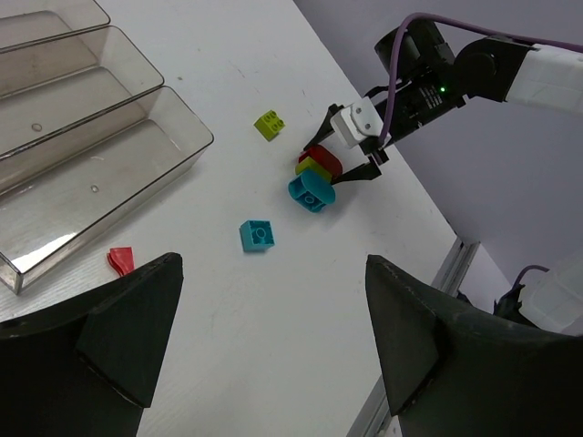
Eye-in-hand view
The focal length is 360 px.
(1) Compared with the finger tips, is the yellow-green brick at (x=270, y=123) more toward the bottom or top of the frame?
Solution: The yellow-green brick at (x=270, y=123) is closer to the top edge than the finger tips.
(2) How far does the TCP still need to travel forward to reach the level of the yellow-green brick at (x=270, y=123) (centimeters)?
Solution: 35.4 centimeters from the fingertips.
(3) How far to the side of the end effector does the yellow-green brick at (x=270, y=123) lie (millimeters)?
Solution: Around 18 millimeters left.
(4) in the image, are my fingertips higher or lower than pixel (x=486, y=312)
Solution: In the image, the fingertips appear higher than pixel (x=486, y=312).
